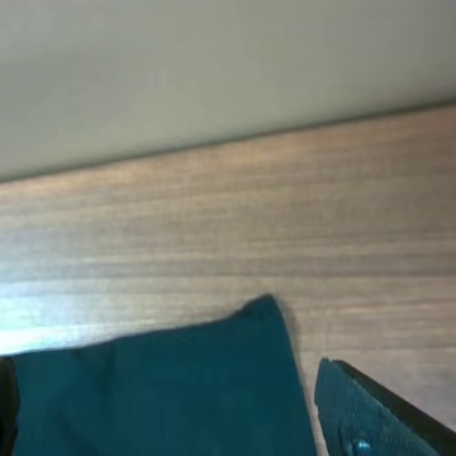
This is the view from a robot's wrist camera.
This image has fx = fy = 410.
(1) With depth held fixed, what translation aligns the gripper with the cloth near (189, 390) in centimeters? Positive means right and up.
Solution: [0.8, -15.2]
(2) would 30 centimeters of forward travel leave the gripper short of the cloth
Write 1 for yes and 0 for no.
Solution: 0
